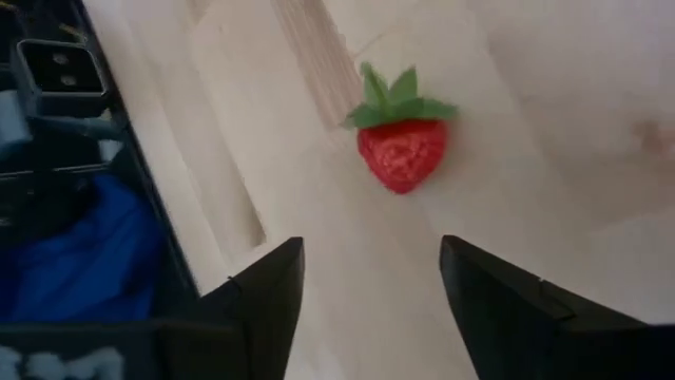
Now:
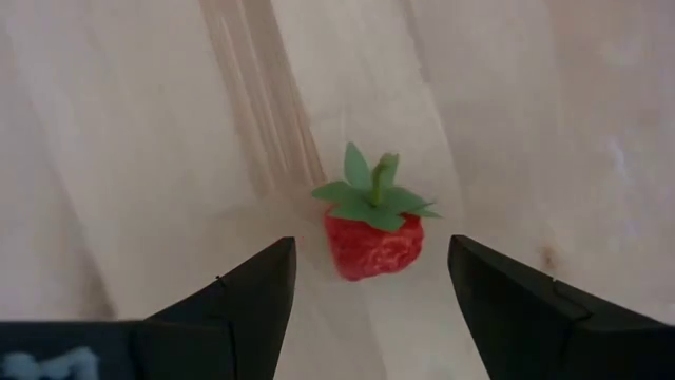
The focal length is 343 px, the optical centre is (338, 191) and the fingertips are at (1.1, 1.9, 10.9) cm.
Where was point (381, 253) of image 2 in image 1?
[386, 158]
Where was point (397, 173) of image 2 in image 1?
[418, 85]
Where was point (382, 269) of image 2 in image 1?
[396, 173]
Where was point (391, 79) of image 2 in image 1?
out of view
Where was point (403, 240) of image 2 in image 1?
[407, 144]
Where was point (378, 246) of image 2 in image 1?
[381, 151]
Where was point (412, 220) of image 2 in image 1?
[417, 124]
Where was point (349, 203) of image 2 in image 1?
[368, 120]
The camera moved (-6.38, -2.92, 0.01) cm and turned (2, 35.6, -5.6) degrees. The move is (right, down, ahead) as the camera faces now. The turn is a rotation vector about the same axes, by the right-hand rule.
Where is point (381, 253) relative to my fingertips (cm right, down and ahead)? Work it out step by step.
In image 1: (386, 158)
Lens distortion: small
Corrected for the turn = (386, 158) rotated by (-2, -35.6, 5.6) degrees = (162, 161)
Parallax in x = 162 − 381 = -219 px
Pixels from centre = 162 − 338 = -176 px
Depth = (focal length × move right − pixels from centre × move ahead) / parallax = (343 × (-6.38) − (-176) × 0.01) / (-219) = (-2188.34 − (-1.76)) / (-219) = -2186.58 / (-219) = 10.0 cm
Right of the camera = (x − centre x) × depth / focal length = (381 − 338) × 10.0 / 343 = 1.3 cm
Down from the camera = (y − centre y) × depth / focal length = (253 − 191) × 10.0 / 343 = 1.8 cm
Offset = (right, down, depth) − fingertips = (1.3, 1.8, 10.0) − (1.1, 1.9, 10.9) = (0.2, -0.1, -0.9) cm
Between the fingers? yes
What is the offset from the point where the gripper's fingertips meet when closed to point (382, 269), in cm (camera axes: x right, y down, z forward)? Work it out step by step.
In image 1: (396, 173)
Lens distortion: small
Corrected for the turn = (396, 173) rotated by (-2, -35.6, 5.6) degrees = (172, 179)
Parallax in x = 172 − 382 = -210 px
Pixels from centre = 172 − 338 = -166 px
Depth = (focal length × move right − pixels from centre × move ahead) / parallax = (343 × (-6.38) − (-166) × 0.01) / (-210) = (-2188.34 − (-1.66)) / (-210) = -2186.68 / (-210) = 10.4 cm
Right of the camera = (x − centre x) × depth / focal length = (382 − 338) × 10.4 / 343 = 1.3 cm
Down from the camera = (y − centre y) × depth / focal length = (269 − 191) × 10.4 / 343 = 2.4 cm
Offset = (right, down, depth) − fingertips = (1.3, 2.4, 10.4) − (1.1, 1.9, 10.9) = (0.2, 0.5, -0.5) cm
Between the fingers? yes
